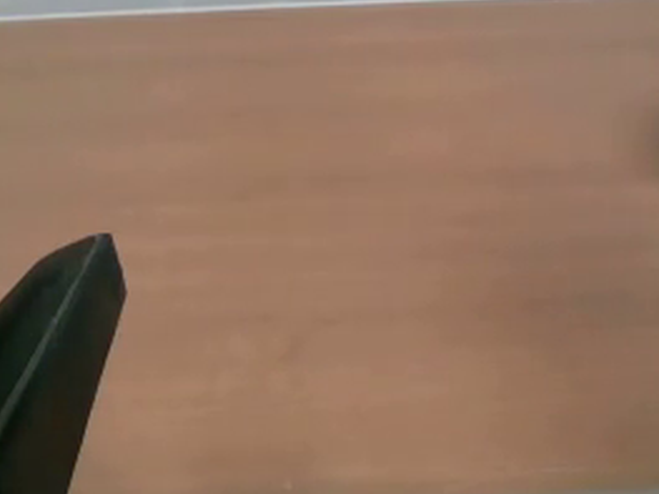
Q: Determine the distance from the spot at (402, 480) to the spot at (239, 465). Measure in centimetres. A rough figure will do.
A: About 8 cm
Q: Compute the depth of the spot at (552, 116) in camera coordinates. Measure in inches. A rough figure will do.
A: About 25 in
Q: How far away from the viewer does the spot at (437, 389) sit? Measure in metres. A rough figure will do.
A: About 0.40 m
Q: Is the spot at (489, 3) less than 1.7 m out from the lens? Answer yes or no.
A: Yes
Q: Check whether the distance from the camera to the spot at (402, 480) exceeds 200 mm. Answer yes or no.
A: Yes
